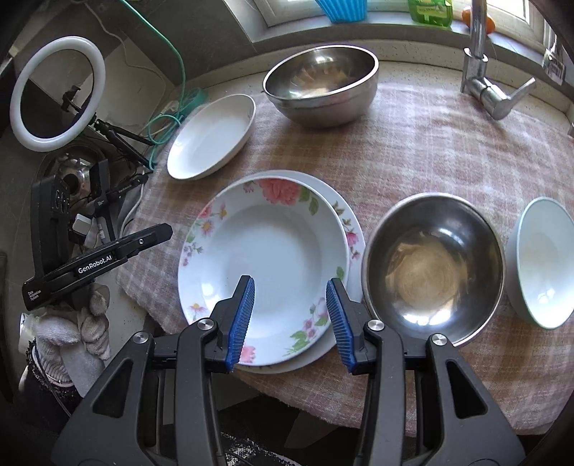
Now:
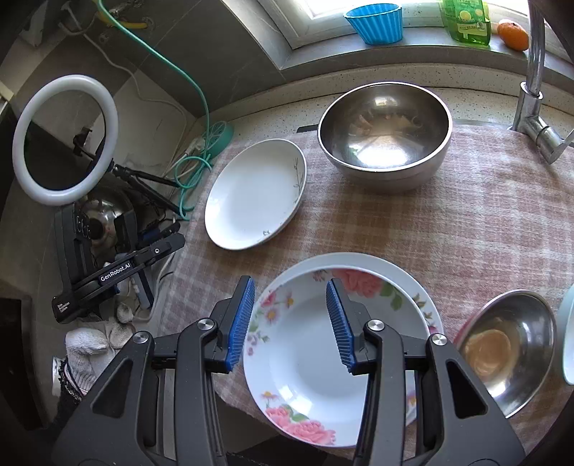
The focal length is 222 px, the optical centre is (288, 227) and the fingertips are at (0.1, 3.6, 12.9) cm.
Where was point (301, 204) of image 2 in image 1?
[248, 142]
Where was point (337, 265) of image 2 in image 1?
[265, 176]
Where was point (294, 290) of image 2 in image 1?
[227, 201]
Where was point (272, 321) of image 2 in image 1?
[207, 233]
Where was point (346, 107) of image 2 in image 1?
[293, 63]
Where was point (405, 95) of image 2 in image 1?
[344, 53]
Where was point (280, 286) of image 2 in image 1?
[215, 198]
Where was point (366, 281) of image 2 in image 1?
[287, 188]
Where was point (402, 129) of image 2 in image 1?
[338, 81]
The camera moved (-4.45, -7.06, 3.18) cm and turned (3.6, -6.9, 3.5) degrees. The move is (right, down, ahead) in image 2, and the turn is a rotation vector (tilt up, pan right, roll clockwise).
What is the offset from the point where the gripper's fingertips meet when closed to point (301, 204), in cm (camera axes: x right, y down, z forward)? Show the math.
Same point in image 1: (248, 142)
Lens distortion: too large to triangulate
Depth ≈ 28.7 cm
Right of the camera = (x - centre x) · depth / focal length = (301 - 288) · 28.7 / 222 = 1.7 cm
Down from the camera = (y - centre y) · depth / focal length = (204 - 227) · 28.7 / 222 = -3.0 cm
From the fingertips = (right, down, depth) - fingertips = (1.7, -3.0, 28.7) - (0.1, 3.6, 12.9) = (1.6, -6.6, 15.8) cm
Between the fingers? no
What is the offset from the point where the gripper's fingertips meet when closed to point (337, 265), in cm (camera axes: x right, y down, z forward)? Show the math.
Same point in image 1: (265, 176)
Lens distortion: small
Corrected for the turn = (265, 176) rotated by (-3.6, 6.9, -3.5) degrees = (289, 191)
Shift in y = 191 - 265 = -74 px
Pixels from centre = 191 - 227 = -36 px
Depth = (focal length · move down - pixels from centre · move ahead) / shift = (222 · (-7.06) - (-36) · 3.18) / (-74) = (-1567.32 - (-114.48)) / (-74) = -1452.84 / (-74) = 19.6 cm
Right of the camera ≈ 4.5 cm
Down from the camera ≈ 3.5 cm
From the fingertips = (right, down, depth) - fingertips = (4.5, 3.5, 19.6) - (0.1, 3.6, 12.9) = (4.4, -0.1, 6.7) cm
Between the fingers? no
